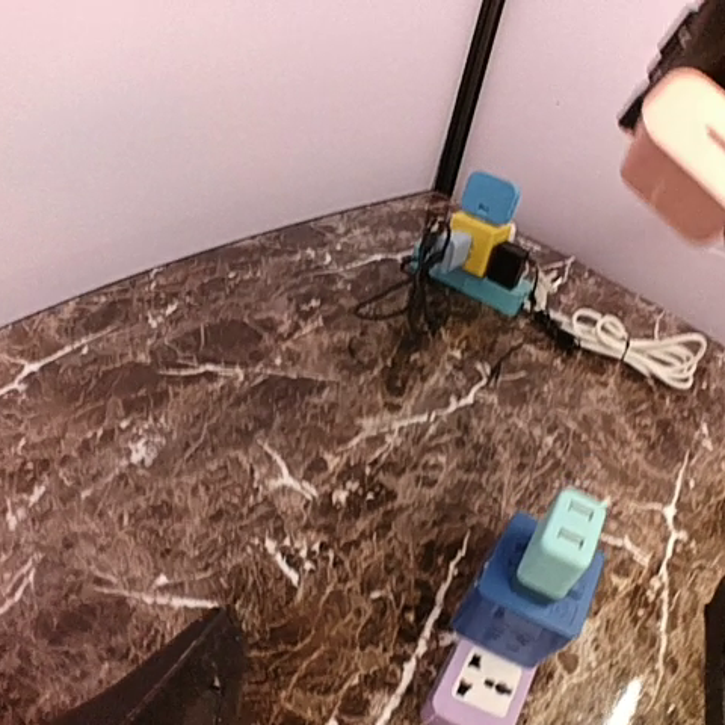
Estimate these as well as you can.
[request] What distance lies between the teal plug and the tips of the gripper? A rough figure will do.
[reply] 136 millimeters from the fingertips.
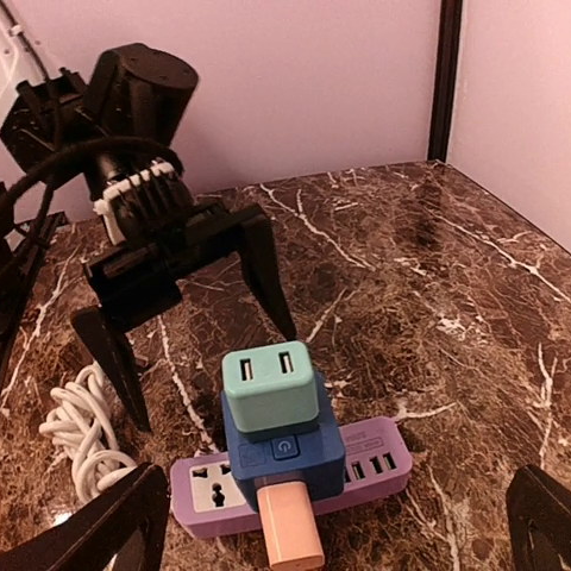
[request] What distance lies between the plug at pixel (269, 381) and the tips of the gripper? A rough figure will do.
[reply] 84 millimeters from the fingertips.
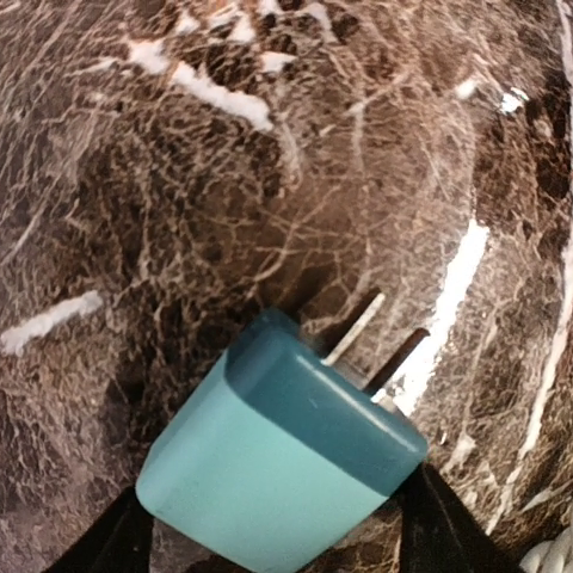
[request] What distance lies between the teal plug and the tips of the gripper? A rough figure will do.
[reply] 37 millimeters from the fingertips.
